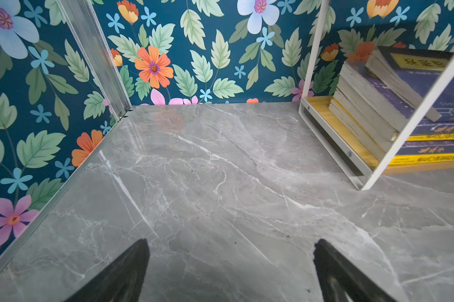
I'm aiming for the yellow label located at 409,62: left or right from here?
right

To point directly at the yellow label located at 409,62, which way does the arm need to shift in the wrist camera view, upward or downward?
up

What's the remaining forward stroke to the yellow label located at 409,62, in cm? No need to be exact. Leave out the unit.
19

